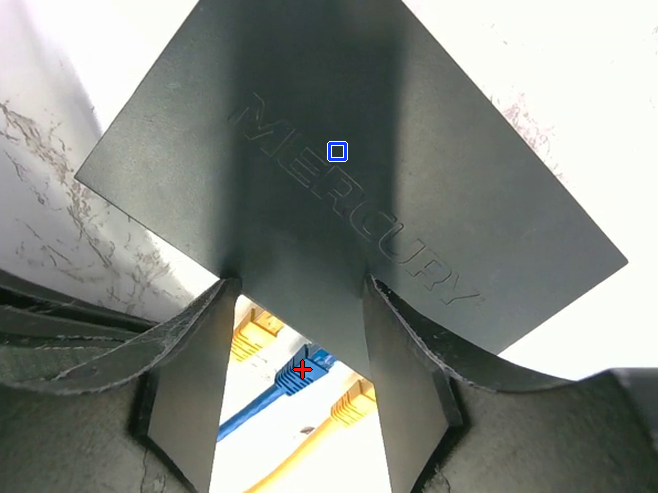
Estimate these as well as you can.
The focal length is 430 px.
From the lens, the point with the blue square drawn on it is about 13 centimeters away.
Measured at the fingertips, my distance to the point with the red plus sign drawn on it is 5 centimeters.
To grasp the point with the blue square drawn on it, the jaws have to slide right.
